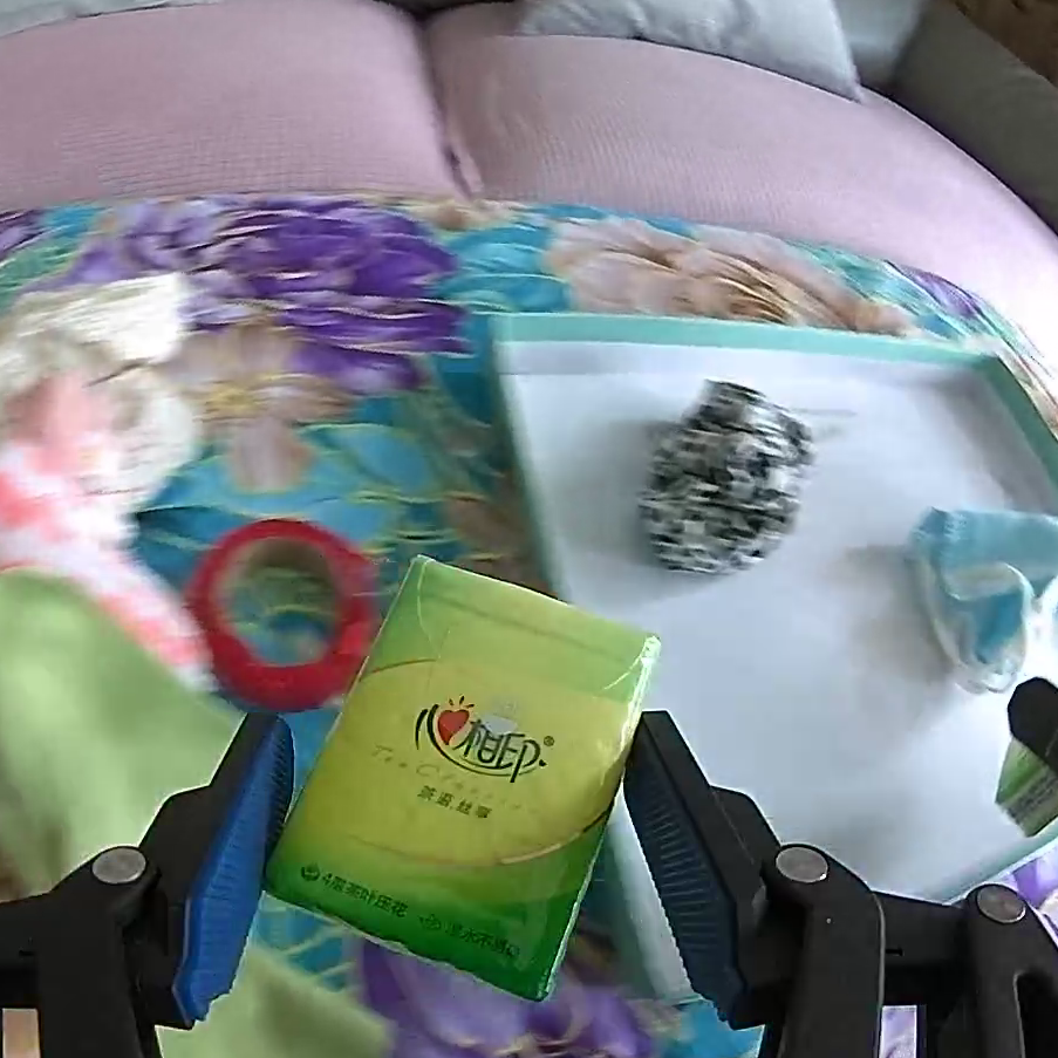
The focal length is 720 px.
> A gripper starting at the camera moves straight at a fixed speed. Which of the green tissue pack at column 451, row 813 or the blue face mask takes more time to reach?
the blue face mask
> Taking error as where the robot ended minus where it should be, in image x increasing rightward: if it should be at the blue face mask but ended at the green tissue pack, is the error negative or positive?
negative
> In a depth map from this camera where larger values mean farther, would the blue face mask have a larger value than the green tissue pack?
yes
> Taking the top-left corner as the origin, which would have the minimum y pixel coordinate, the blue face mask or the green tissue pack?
the blue face mask
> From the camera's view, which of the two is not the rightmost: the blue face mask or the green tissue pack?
the green tissue pack
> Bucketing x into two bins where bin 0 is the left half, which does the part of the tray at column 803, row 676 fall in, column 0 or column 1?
column 1
